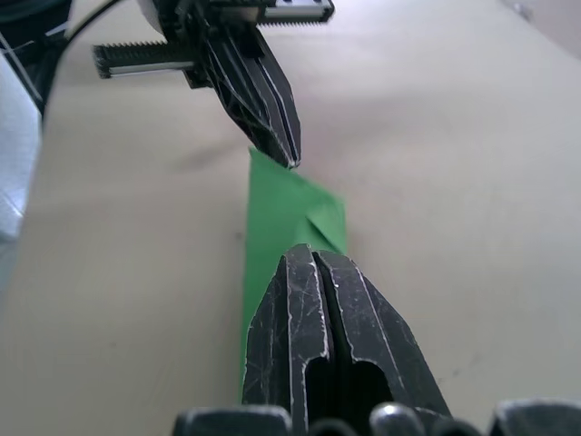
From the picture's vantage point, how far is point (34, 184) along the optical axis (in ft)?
0.689

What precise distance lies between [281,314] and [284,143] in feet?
0.347

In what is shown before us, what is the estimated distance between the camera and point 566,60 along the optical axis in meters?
0.291

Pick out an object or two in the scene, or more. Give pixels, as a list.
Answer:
- green strip (286,218)

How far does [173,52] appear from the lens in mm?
169

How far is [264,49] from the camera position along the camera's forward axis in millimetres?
169

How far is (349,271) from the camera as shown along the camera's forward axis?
0.254ft

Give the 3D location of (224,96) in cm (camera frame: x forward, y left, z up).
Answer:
(16.8, 3.1, 5.6)

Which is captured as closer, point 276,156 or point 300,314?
point 300,314

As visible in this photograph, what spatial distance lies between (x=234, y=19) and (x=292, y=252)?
0.428 feet

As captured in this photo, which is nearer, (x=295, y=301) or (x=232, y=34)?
(x=295, y=301)

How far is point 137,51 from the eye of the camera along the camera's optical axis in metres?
0.164

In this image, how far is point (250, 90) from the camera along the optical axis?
0.159m

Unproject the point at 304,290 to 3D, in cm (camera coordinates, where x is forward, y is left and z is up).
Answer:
(7.0, -0.3, -1.5)

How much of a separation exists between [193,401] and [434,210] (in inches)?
5.86

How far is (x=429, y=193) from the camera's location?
200 mm

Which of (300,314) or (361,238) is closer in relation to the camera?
(300,314)
